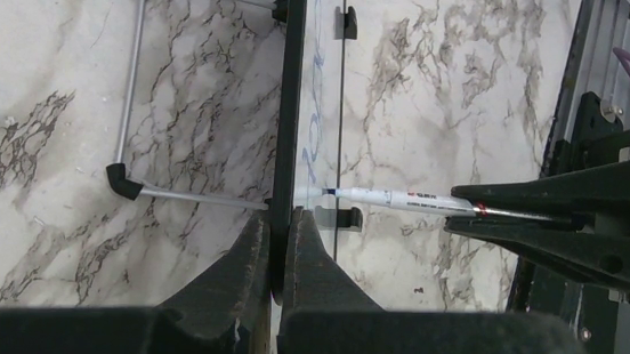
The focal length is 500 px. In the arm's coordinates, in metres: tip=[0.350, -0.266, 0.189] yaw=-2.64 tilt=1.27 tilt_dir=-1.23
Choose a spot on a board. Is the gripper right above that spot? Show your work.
Board: at (292, 50)
Where the gripper would land: (157, 282)
Offset right in the image: about -0.006 m (measured parallel to the ground, though from here the point appears right of the landing spot)
Offset up in the image: about 0.047 m
Image right, in the arm's axes = (cos(yaw), sin(yaw)) = (cos(-2.64), sin(-2.64)) = (-0.877, -0.481)
Image up, in the arm's axes = (-sin(yaw), cos(yaw)) = (0.481, -0.877)
Move = offset right * image right + offset up * image up = -0.006 * (-0.877, -0.481) + 0.047 * (0.481, -0.877) = (0.028, -0.038) m
Target = tip + move = (0.350, -0.266) + (0.028, -0.038) = (0.378, -0.304) m
Length of the move = sqrt(0.028^2 + (-0.038)^2) = 0.047 m
Lined up (within 0.02 m)? 0.047 >= 0.02, so no
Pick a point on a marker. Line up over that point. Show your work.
Marker: at (401, 200)
Where the gripper would land: (157, 282)
Offset right in the image: about 0.097 m
Offset up in the image: about 0.036 m
Image right, in the arm's axes = (cos(yaw), sin(yaw)) = (cos(-2.64), sin(-2.64)) = (-0.877, -0.481)
Image up, in the arm's axes = (-sin(yaw), cos(yaw)) = (0.481, -0.877)
Move = offset right * image right + offset up * image up = 0.097 * (-0.877, -0.481) + 0.036 * (0.481, -0.877) = (-0.068, -0.078) m
Target = tip + move = (0.350, -0.266) + (-0.068, -0.078) = (0.282, -0.344) m
Length of the move = sqrt((-0.068)^2 + (-0.078)^2) = 0.103 m
Lined up before moving (within 0.02 m)? 0.103 >= 0.02, so no
